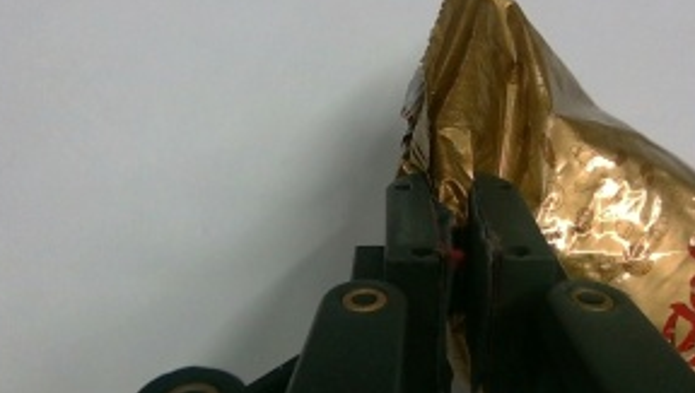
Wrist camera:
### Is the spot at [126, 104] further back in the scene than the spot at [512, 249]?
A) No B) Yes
B

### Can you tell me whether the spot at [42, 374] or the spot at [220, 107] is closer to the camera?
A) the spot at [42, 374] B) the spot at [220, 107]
A

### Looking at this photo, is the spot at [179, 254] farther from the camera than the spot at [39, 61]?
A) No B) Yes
A

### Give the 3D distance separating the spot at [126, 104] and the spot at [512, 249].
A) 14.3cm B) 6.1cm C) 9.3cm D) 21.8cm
A

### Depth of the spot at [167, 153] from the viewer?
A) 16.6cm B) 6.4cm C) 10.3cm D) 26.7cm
A

